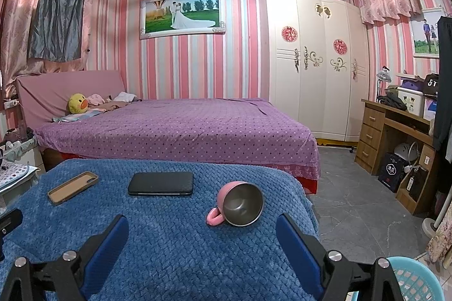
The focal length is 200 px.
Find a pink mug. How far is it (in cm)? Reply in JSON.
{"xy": [240, 201], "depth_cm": 35.8}
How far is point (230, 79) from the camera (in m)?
2.75
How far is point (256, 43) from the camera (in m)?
2.48
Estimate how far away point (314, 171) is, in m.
0.99
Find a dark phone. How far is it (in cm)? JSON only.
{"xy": [174, 183], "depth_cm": 45.2}
